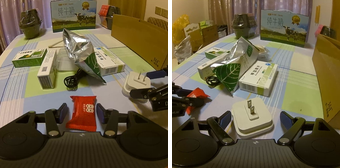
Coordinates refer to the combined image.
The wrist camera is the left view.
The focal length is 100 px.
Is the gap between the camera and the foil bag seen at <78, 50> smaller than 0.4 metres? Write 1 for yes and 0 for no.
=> 1
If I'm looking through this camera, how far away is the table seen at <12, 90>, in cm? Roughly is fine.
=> 19 centimetres
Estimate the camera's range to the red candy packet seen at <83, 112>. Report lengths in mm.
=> 138 millimetres
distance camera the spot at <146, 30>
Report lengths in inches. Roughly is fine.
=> 10 inches
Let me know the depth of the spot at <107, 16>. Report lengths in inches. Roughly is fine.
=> 20 inches
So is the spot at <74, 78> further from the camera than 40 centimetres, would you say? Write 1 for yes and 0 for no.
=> 0
